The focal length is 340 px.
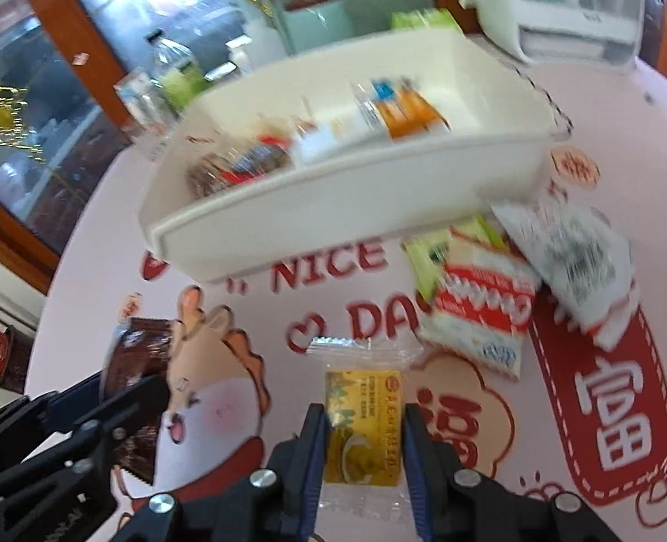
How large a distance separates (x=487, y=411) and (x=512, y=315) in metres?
0.06

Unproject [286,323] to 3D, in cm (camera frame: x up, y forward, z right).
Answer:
(-3.8, 24.4, -3.4)

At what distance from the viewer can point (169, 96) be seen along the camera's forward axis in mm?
479

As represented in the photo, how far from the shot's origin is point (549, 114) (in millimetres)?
171

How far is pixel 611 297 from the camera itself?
0.14m

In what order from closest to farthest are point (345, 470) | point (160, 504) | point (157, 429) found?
point (160, 504), point (345, 470), point (157, 429)

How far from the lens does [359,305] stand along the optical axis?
234 millimetres

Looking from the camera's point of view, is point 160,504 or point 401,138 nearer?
point 160,504

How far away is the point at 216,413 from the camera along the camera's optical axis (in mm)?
221

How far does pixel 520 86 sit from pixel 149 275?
0.39m

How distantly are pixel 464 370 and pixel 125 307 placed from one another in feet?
1.11

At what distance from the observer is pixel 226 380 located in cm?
23.3

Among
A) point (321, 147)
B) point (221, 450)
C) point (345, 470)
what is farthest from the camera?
point (321, 147)

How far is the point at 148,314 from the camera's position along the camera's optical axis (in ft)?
0.99

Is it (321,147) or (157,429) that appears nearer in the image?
(157,429)

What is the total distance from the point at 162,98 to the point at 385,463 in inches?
24.73

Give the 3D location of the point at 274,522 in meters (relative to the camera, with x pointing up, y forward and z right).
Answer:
(-0.055, 0.060, -0.015)

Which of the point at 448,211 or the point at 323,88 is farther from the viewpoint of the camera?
the point at 323,88

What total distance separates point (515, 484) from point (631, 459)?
8.2 cm

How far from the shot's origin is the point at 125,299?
328 mm

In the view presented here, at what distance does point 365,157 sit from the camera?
189 millimetres

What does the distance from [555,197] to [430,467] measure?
25.8 cm

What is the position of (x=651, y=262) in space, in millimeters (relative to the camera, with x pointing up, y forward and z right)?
(20, 180, 247)
